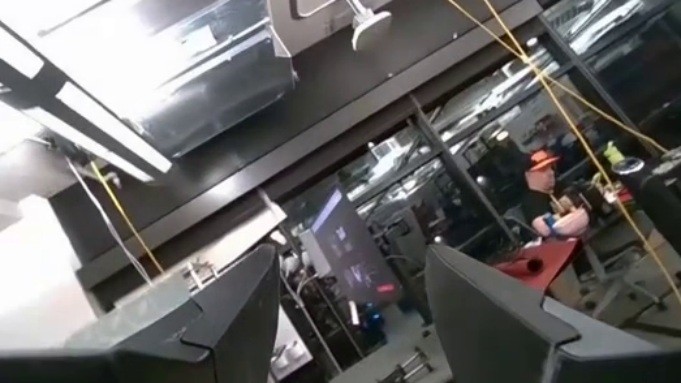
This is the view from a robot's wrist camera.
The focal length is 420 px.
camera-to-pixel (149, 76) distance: 250 cm.
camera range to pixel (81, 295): 322 cm.
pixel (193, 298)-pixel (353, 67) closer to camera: Pixel (193, 298).
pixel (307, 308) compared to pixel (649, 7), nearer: Pixel (307, 308).
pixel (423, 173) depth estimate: 370 cm.
